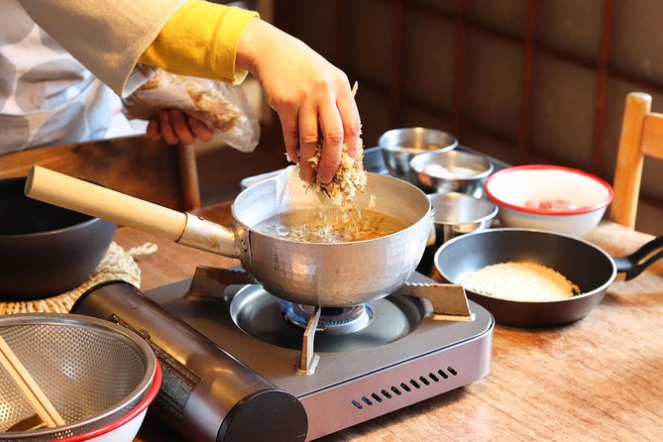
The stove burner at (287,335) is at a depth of 1.3m.
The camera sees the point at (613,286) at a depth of 1.4m.
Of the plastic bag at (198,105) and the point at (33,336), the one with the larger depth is the plastic bag at (198,105).
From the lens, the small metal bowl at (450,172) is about 1.6m away.
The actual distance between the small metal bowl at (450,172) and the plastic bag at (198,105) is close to 0.3m.
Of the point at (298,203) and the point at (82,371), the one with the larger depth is the point at (298,203).
